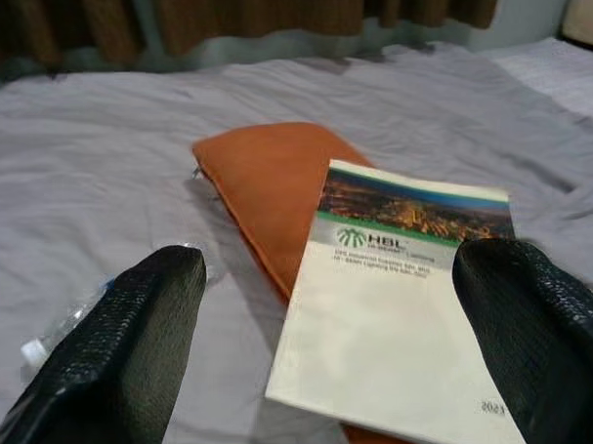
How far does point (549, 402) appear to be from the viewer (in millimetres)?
65

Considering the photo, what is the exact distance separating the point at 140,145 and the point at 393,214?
51.7 centimetres

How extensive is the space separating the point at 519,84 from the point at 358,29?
1.359 ft

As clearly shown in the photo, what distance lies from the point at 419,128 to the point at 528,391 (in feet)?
2.605

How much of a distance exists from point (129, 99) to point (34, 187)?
34.0cm

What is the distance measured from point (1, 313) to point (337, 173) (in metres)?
0.391

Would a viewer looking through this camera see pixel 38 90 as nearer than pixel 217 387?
No

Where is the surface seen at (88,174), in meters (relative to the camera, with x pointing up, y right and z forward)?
(0.077, -0.336, 0.645)

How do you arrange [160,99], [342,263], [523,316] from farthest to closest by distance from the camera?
[160,99] → [342,263] → [523,316]

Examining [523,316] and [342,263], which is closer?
[523,316]

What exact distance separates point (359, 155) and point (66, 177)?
463 millimetres

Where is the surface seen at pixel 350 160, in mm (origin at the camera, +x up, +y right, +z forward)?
(83, 72, 532)

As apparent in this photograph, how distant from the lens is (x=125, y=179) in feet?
2.078

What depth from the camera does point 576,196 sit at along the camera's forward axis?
0.560 m

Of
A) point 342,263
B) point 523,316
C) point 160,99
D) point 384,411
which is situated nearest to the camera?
point 523,316

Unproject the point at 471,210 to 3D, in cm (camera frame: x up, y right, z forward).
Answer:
(1.2, 18.3, 41.0)

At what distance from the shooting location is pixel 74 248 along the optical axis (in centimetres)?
50.6

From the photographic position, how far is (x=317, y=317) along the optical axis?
29.8 cm

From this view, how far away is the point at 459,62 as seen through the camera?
1058 millimetres

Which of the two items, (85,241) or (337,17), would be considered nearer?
(85,241)

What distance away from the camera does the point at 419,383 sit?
0.266 m

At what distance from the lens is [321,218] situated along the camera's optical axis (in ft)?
1.239

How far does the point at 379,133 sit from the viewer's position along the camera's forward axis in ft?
2.593
